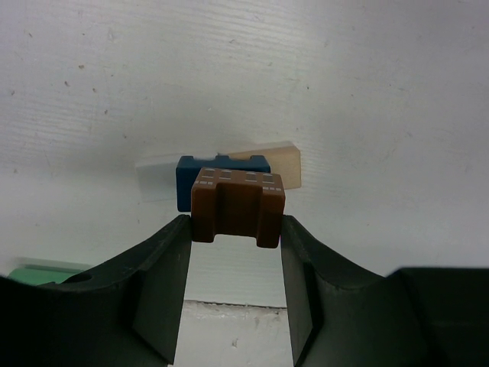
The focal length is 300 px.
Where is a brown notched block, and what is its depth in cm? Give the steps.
Pixel: (237, 202)
Endpoints: (192, 203), (282, 211)
Size in the image = sqrt((282 - 192)**2 + (211 - 203)**2) = 90 px
Physical size ~ 4.4 cm
Depth = focal length * physical size / size in the image = 300 * 4.4 / 90 = 14.7 cm
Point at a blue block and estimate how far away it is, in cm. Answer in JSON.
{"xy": [189, 166], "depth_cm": 18.6}
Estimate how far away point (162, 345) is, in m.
0.098
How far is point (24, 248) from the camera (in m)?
0.244
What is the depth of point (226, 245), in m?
0.264
